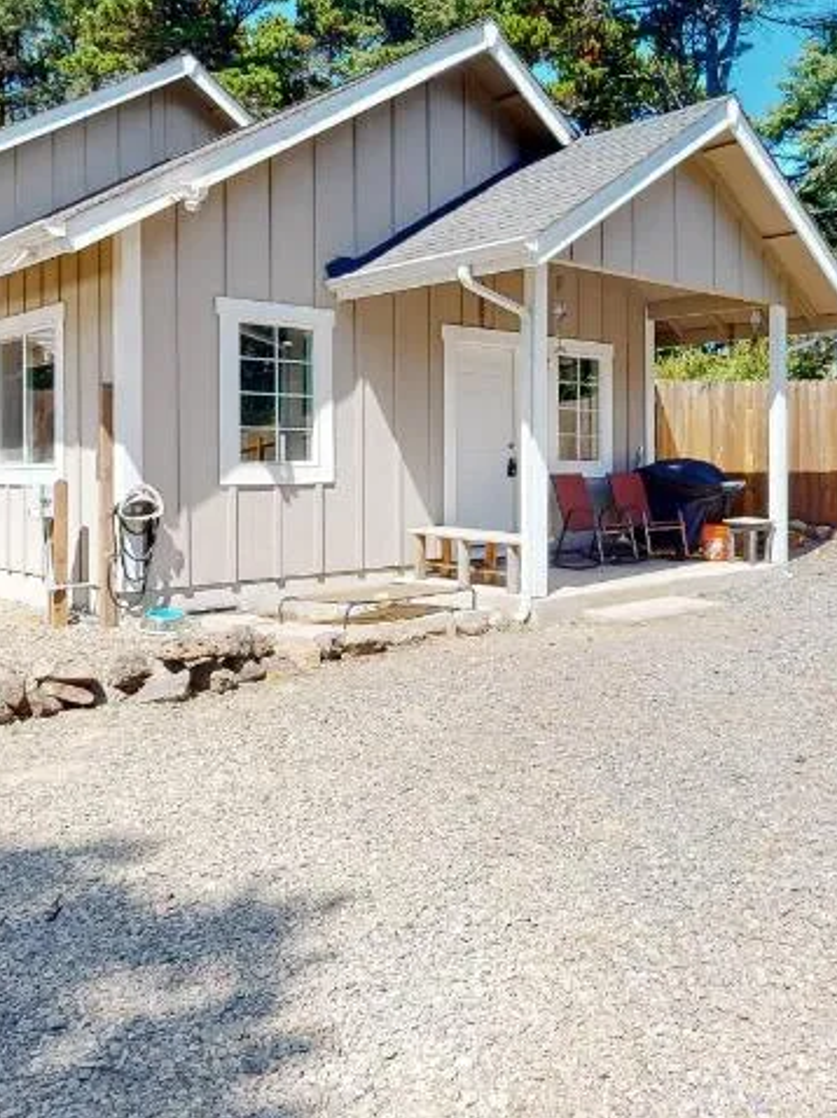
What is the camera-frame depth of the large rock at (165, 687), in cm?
594.9
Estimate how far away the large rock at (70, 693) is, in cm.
573.0
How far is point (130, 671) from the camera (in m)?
5.96
